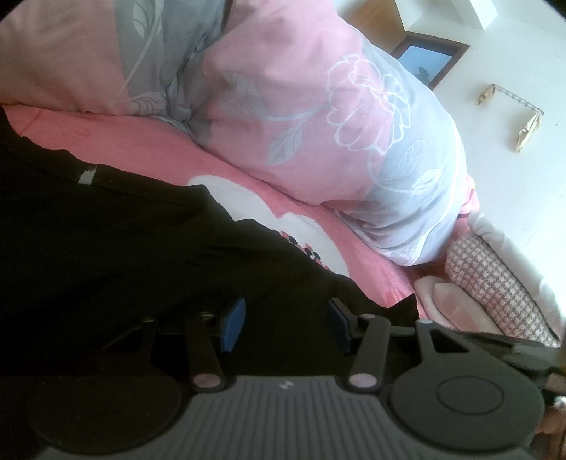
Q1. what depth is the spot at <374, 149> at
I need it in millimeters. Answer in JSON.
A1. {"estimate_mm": 254}

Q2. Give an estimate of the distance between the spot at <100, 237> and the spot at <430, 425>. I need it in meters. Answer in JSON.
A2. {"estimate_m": 0.153}

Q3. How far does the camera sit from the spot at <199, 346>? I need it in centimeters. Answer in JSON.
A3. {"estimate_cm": 7.8}

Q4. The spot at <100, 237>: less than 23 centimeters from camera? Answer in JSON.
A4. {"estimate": true}

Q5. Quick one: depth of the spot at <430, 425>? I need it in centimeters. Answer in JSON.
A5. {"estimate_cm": 4.0}

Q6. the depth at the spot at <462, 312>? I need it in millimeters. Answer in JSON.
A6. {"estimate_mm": 365}

